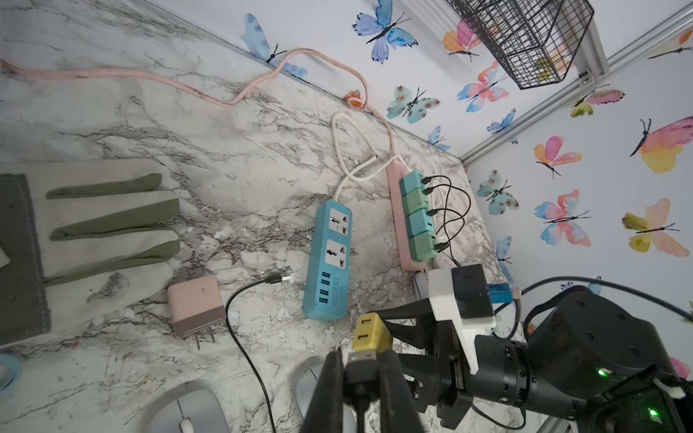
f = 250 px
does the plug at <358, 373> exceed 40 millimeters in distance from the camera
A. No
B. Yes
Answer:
B
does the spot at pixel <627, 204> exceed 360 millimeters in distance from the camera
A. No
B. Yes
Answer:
B
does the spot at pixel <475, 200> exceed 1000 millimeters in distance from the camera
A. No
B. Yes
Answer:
A
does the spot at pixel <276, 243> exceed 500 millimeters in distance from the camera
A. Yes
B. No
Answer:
B
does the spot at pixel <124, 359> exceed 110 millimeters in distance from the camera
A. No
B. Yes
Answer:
B
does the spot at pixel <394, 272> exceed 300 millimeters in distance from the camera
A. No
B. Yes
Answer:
B
